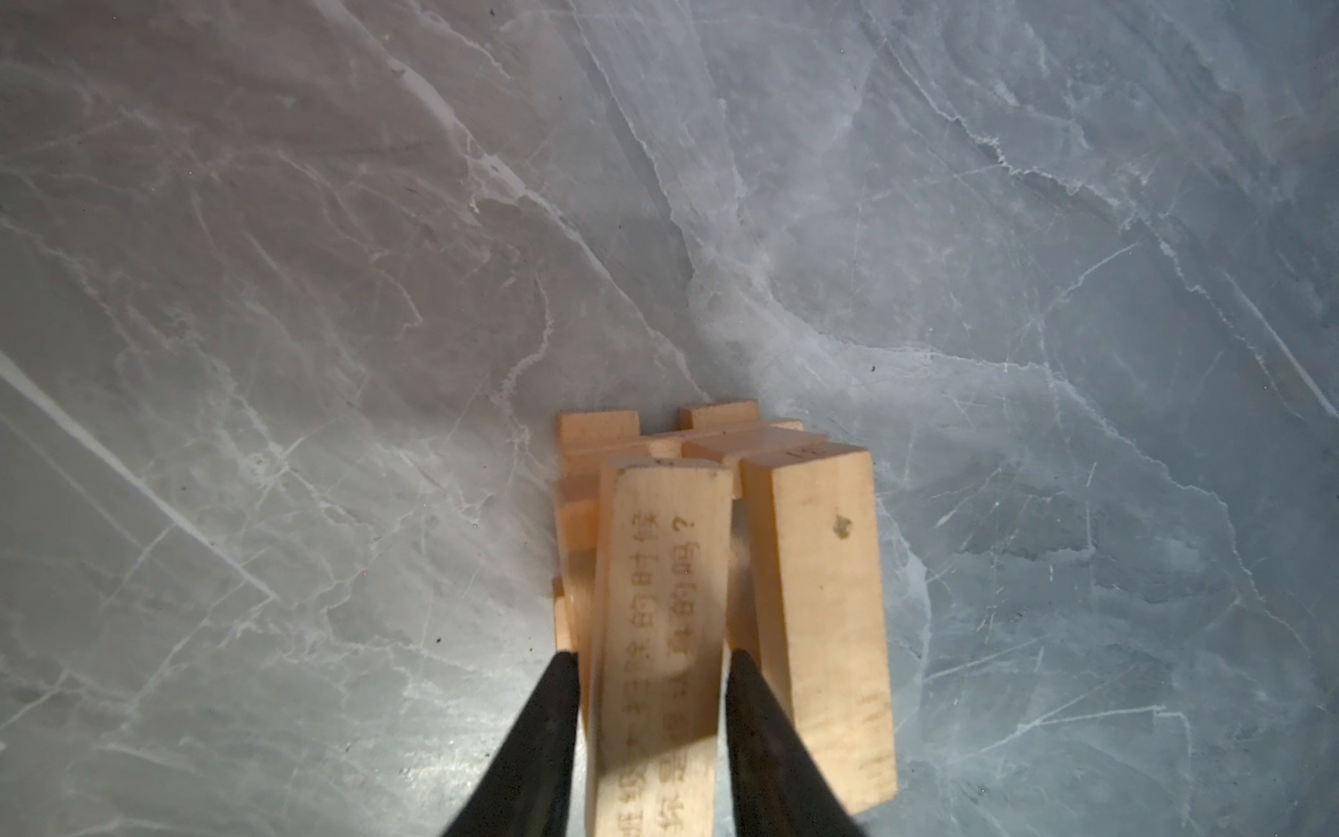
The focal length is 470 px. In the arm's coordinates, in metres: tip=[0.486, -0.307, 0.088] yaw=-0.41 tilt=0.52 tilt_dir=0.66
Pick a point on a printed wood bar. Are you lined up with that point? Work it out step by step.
Printed wood bar: at (662, 559)
Where the gripper would land: (649, 680)
Error right in the picture: about -0.002 m
Error up in the picture: about 0.027 m
Picture right, in the arm's axes = (cos(yaw), sin(yaw)) = (cos(-0.41), sin(-0.41)) = (0.917, -0.399)
Picture up, in the arm's axes = (-sin(yaw), cos(yaw)) = (0.399, 0.917)
Move = error right * picture right + error up * picture up = -0.002 * (0.917, -0.399) + 0.027 * (0.399, 0.917) = (0.009, 0.026) m
New position = tip + move = (0.486, -0.307) + (0.009, 0.026) = (0.495, -0.281) m
Length of the move = sqrt(0.009^2 + 0.026^2) = 0.028 m
Lined up (within 0.02 m)? 0.028 >= 0.02, so no
